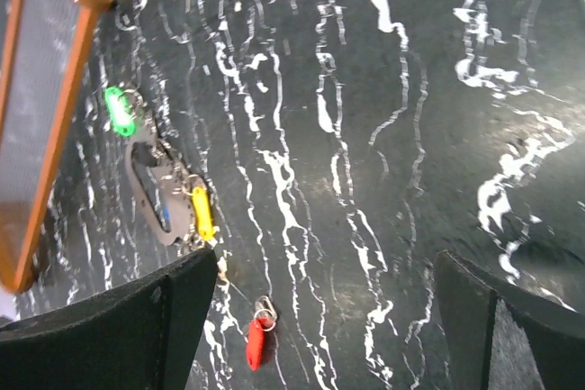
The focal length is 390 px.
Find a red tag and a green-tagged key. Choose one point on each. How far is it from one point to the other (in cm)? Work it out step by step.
Red tag: pixel (254, 350), depth ≈ 32.6 cm
Green-tagged key: pixel (121, 117), depth ≈ 39.0 cm
Offset in the image plane ≈ 25.8 cm
Depth offset = 39.0 - 32.6 = 6.4 cm
Straight-line distance = √(offset in the image plane² + depth offset²) = √(25.8² + 6.4²) = 26.6 cm
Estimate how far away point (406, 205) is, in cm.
24.1
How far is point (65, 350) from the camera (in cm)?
6.7
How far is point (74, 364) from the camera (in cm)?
6.9
